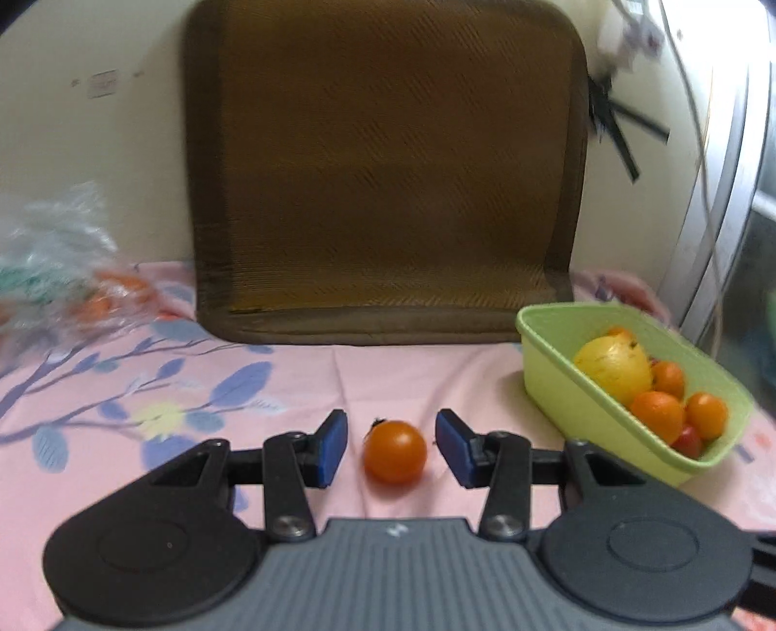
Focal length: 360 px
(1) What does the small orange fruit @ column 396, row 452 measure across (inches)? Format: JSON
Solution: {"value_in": 1.2}
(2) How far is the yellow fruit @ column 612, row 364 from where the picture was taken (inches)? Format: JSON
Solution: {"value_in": 7.7}
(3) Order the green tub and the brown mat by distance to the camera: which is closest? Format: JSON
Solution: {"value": "green tub"}
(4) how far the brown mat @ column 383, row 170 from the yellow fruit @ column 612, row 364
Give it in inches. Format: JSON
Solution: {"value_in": 9.1}
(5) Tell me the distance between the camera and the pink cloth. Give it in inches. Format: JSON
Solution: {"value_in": 7.5}
